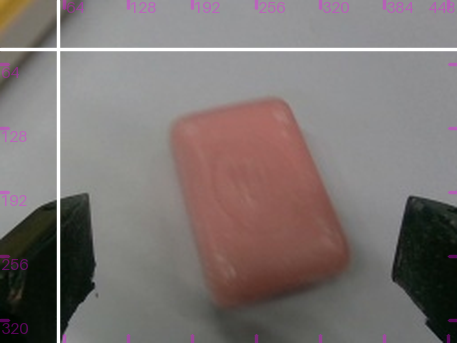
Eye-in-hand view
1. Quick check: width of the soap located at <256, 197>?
around 52 mm
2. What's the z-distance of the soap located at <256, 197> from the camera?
around 143 mm
